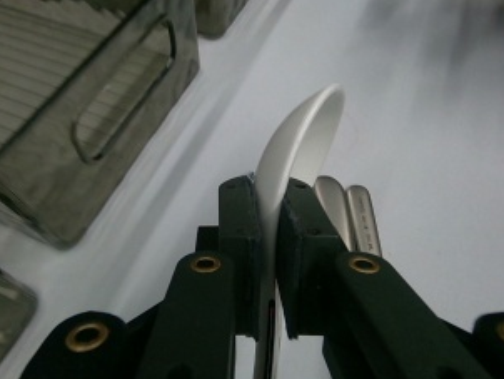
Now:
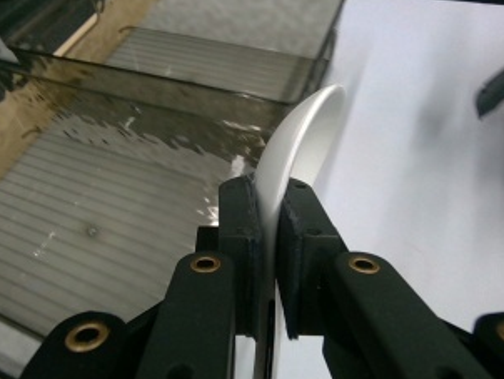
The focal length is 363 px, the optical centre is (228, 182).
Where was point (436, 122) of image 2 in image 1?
[388, 7]
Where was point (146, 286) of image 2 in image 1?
[36, 136]
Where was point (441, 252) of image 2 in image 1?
[374, 121]
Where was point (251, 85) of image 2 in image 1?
out of view
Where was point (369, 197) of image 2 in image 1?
[305, 68]
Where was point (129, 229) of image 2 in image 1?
[28, 82]
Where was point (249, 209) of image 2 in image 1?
on the gripper
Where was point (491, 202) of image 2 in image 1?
[435, 80]
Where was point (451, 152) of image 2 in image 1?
[400, 34]
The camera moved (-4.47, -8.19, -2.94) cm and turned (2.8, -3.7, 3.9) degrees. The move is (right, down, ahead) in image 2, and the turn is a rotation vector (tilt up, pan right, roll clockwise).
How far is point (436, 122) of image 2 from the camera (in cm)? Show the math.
Match in image 1: (388, 7)
Lens distortion: small
With the camera's turn undone = (388, 7) rotated by (-2.8, 3.7, -3.9) degrees = (401, 12)
Shift in y = 12 - 122 = -110 px
Pixels from centre = 12 - 182 = -170 px
Depth = (focal length * move down - pixels from centre * move ahead) / shift = (363 * (-8.19) - (-170) * (-2.94)) / (-110) = (-2972.97 - 499.8) / (-110) = -3472.77 / (-110) = 31.6 cm
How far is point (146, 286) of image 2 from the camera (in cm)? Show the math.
Match in image 1: (36, 136)
Lens distortion: small
With the camera's turn undone = (36, 136) rotated by (-2.8, 3.7, -3.9) degrees = (64, 167)
Shift in y = 167 - 286 = -119 px
Pixels from centre = 167 - 182 = -15 px
Depth = (focal length * move down - pixels from centre * move ahead) / shift = (363 * (-8.19) - (-15) * (-2.94)) / (-119) = (-2972.97 - 44.1) / (-119) = -3017.07 / (-119) = 25.4 cm
